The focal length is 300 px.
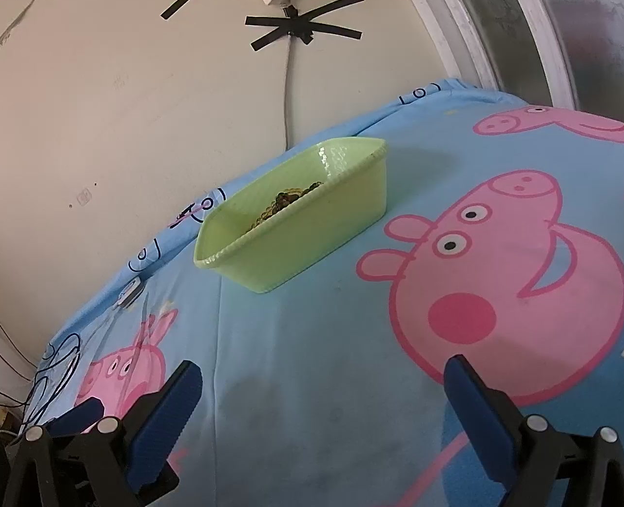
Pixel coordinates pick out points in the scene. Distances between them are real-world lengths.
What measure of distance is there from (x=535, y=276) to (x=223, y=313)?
23.2 centimetres

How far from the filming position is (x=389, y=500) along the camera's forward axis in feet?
0.267

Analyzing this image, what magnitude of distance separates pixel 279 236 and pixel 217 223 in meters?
0.150

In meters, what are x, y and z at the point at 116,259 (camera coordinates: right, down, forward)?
(-0.396, 0.004, 0.519)

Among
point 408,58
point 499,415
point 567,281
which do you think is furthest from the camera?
point 408,58

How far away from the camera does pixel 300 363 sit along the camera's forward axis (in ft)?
0.527

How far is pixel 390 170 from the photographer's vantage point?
307 mm

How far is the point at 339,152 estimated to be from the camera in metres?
0.310

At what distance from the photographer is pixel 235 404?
0.157 m

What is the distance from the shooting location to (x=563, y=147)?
18.1 cm

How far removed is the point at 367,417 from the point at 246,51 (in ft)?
1.788

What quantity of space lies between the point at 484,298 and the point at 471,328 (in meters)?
0.019

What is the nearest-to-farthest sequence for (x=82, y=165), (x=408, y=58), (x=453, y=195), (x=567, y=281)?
(x=567, y=281) → (x=453, y=195) → (x=82, y=165) → (x=408, y=58)

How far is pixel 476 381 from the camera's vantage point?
0.257 ft

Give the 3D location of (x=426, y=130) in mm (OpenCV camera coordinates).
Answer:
(153, -170, 362)

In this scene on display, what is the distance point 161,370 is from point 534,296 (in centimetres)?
27.7

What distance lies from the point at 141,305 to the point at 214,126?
318 millimetres

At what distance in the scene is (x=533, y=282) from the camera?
0.122 meters

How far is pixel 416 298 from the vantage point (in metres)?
0.156

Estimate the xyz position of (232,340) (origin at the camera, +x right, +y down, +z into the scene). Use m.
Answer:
(-0.059, 0.063, 0.209)

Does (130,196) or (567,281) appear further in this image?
(130,196)

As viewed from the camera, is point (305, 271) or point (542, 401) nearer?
point (542, 401)
